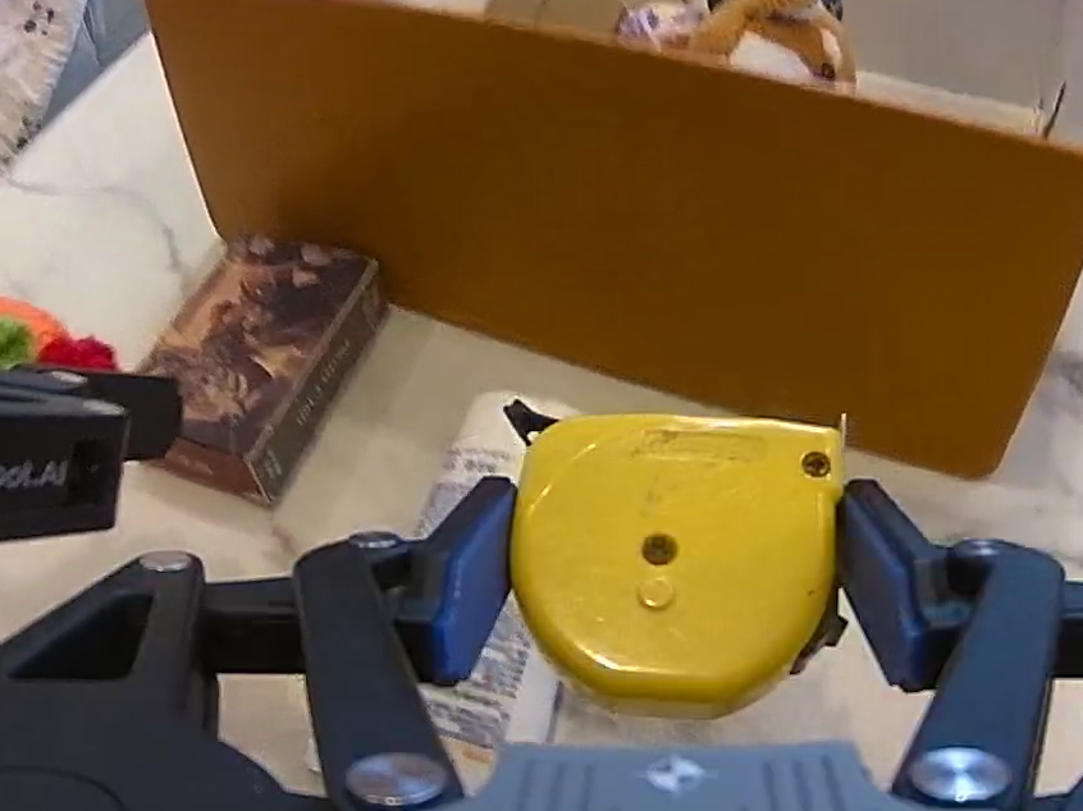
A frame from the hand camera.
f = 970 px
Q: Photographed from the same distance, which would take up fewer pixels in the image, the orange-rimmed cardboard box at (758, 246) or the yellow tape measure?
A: the yellow tape measure
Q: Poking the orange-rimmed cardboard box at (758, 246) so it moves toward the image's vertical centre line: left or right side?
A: right
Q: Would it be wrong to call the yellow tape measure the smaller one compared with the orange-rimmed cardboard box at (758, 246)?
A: no
